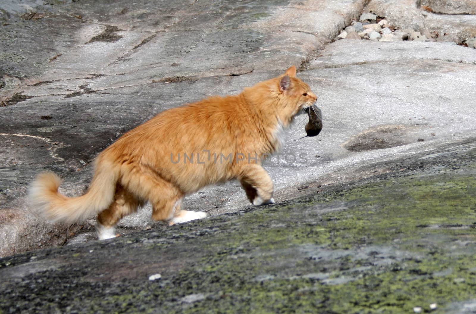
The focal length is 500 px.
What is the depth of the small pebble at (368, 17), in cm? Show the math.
Edge pixels: (359, 17), (376, 16)
Physical size ≈ 37.5 cm
Size in pixels = sqrt((376 - 359)^2 + (17 - 16)^2) = 17 px
Distance from the camera = focal length * physical size / size in pixels = 500 * 37.5 / 17 = 1102.9 cm
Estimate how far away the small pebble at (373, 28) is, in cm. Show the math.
Edge pixels: (363, 25), (381, 28)
Physical size ≈ 38.6 cm
Size in pixels = sqrt((381 - 363)^2 + (28 - 25)^2) = 18 px
Distance from the camera = focal length * physical size / size in pixels = 500 * 38.6 / 18 = 1072.2 cm
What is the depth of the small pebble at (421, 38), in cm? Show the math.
Edge pixels: (413, 39), (427, 39)
Physical size ≈ 29.4 cm
Size in pixels = 427 - 413 = 14 px
Distance from the camera = focal length * physical size / size in pixels = 500 * 29.4 / 14 = 1050.0 cm
